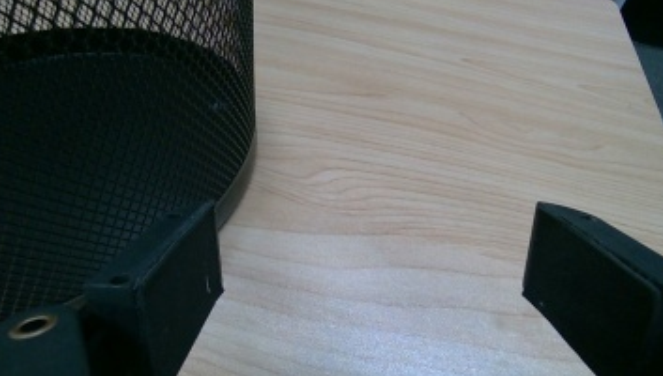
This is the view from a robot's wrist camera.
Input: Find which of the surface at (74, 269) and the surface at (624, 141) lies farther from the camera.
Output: The surface at (624, 141)
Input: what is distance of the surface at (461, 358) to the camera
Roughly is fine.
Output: Around 14cm
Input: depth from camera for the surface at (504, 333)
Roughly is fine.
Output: Around 15cm
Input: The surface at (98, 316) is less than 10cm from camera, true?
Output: Yes
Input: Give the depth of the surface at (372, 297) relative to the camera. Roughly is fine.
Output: Around 15cm
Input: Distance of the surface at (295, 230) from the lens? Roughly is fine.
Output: Around 17cm
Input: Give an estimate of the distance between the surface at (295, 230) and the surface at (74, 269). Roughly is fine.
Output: Around 8cm
